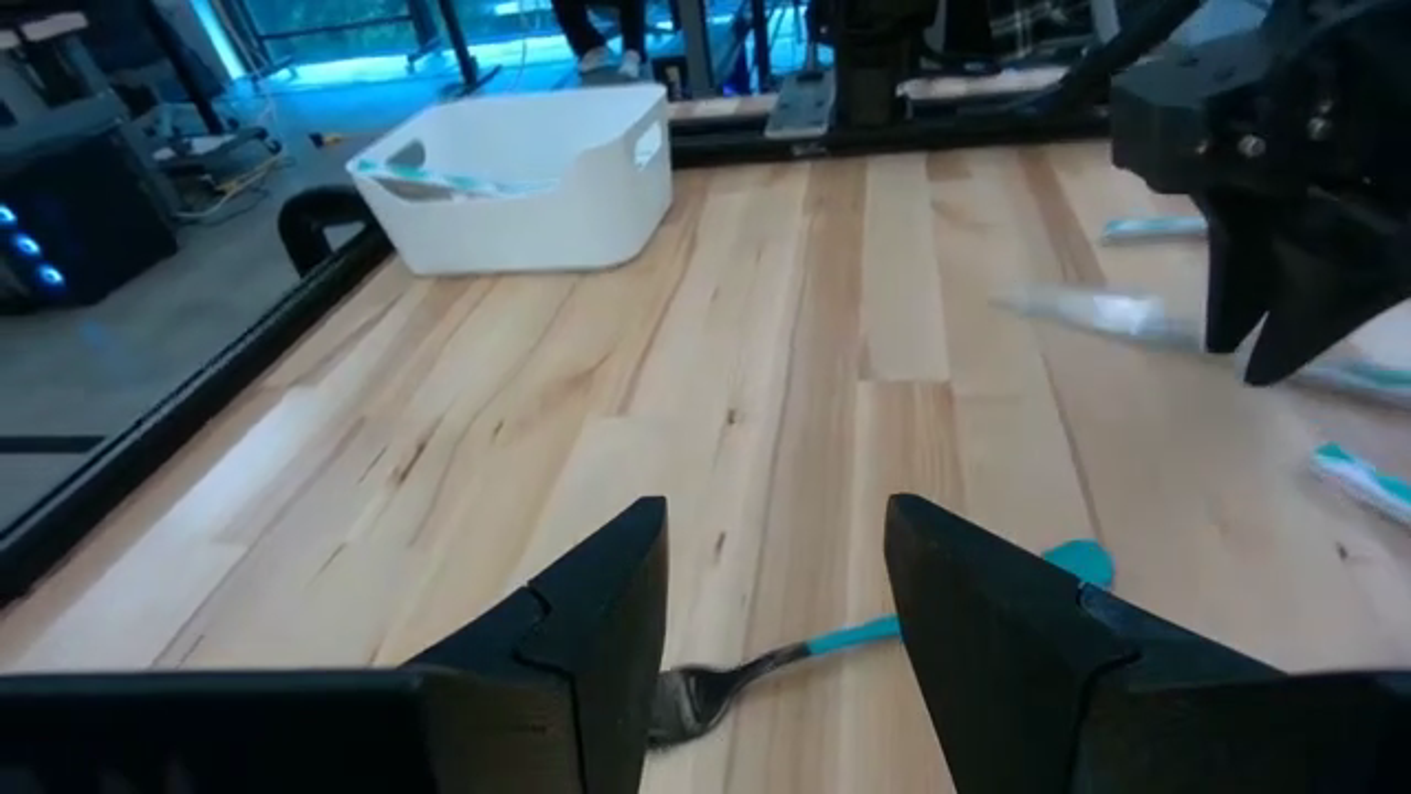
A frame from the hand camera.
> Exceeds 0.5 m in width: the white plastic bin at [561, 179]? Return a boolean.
False
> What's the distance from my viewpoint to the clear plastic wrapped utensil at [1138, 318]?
0.36 m.
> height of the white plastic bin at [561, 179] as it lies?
0.08 m.
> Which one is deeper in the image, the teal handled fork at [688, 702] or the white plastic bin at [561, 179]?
The white plastic bin.
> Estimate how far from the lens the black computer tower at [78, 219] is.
2.61 m.
